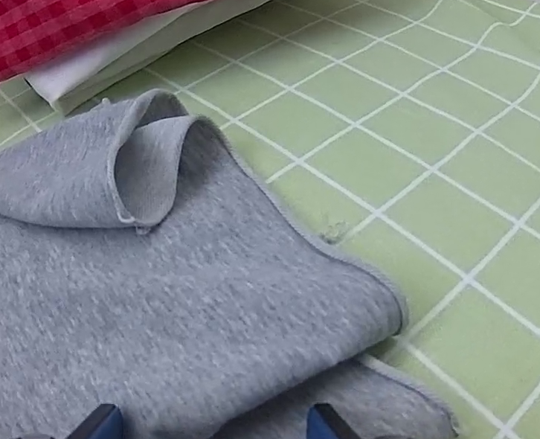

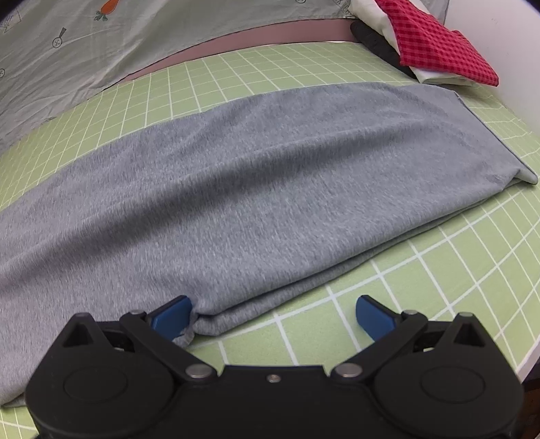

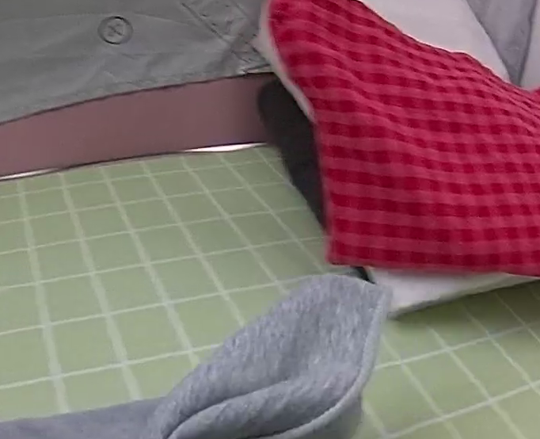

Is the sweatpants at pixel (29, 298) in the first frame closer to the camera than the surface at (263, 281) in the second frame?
No.
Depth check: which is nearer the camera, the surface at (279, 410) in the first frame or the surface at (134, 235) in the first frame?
The surface at (279, 410) in the first frame.
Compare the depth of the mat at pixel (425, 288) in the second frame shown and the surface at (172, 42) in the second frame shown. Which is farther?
The surface at (172, 42) in the second frame shown.
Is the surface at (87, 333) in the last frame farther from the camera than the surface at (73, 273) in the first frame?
Yes.
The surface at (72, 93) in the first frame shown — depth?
0.283 m.
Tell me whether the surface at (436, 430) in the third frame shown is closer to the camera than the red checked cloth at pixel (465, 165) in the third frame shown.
Yes.
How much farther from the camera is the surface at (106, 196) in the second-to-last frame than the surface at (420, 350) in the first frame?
0.027 m.
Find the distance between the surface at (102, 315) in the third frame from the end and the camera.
0.170 m.
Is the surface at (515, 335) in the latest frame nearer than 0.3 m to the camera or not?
No.
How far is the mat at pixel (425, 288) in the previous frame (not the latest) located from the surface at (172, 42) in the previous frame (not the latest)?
0.600 m.
